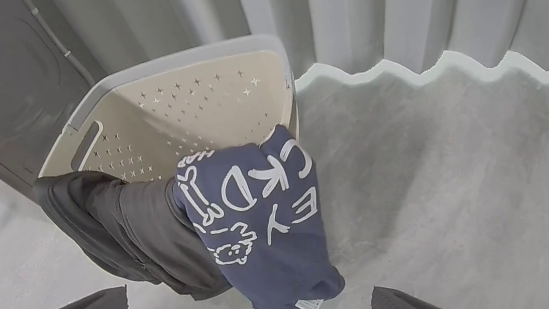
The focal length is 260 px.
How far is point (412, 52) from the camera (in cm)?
64.0
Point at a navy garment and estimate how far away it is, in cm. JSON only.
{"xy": [251, 200], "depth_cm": 21.0}
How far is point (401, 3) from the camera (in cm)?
55.9
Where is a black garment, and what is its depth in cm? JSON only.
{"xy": [131, 227], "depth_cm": 27.7}
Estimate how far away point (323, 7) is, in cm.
63.1
